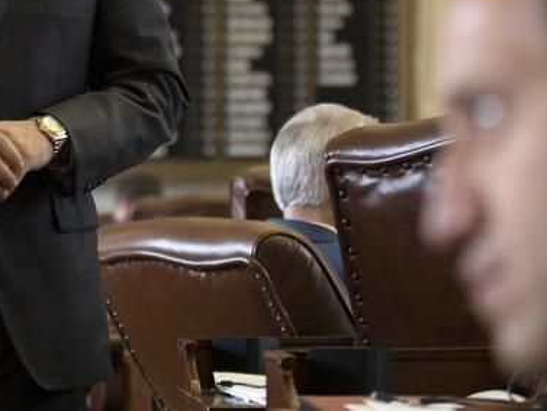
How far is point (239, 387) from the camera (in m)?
5.92
